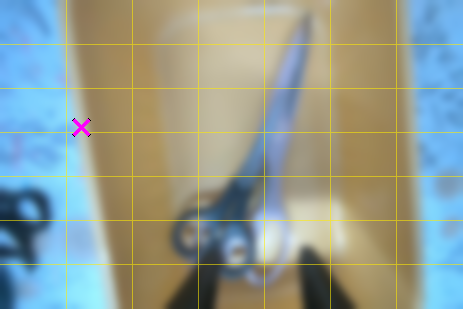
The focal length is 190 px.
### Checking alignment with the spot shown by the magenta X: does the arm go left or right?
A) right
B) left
B

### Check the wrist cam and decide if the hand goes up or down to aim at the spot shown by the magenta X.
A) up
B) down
A

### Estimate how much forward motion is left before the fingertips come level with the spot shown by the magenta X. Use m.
0.016 m

